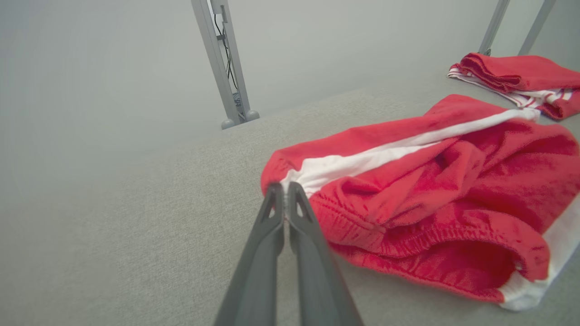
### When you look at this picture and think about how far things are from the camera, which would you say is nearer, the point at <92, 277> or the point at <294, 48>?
The nearer one is the point at <92, 277>.

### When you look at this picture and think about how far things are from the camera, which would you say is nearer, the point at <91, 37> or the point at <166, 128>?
The nearer one is the point at <91, 37>.

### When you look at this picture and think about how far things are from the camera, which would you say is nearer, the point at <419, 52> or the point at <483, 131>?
The nearer one is the point at <483, 131>.

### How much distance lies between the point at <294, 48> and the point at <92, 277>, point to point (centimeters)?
About 62.1 centimetres, straight-line.

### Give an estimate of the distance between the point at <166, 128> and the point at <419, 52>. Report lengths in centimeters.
The distance is about 84.8 centimetres.

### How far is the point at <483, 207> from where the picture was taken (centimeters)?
About 15.3 centimetres.

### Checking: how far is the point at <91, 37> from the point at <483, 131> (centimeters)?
Just about 62.9 centimetres.

